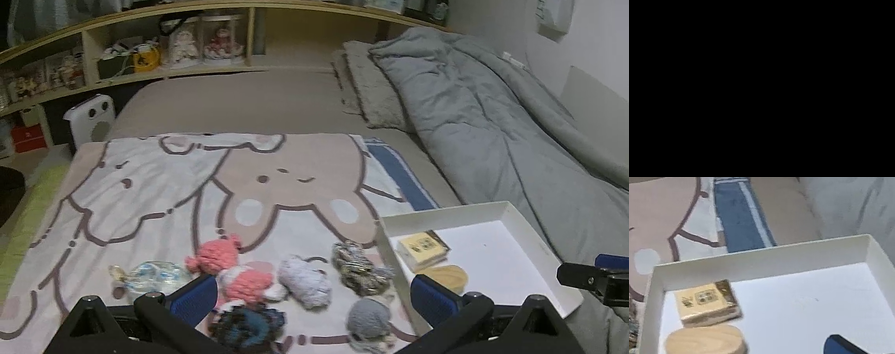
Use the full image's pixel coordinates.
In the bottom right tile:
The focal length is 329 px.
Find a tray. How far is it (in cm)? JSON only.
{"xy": [881, 255], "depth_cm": 40.6}
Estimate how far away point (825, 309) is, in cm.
40.6
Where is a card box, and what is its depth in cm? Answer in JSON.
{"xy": [707, 303], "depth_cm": 40.7}
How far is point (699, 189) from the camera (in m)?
0.658
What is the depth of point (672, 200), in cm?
64.3
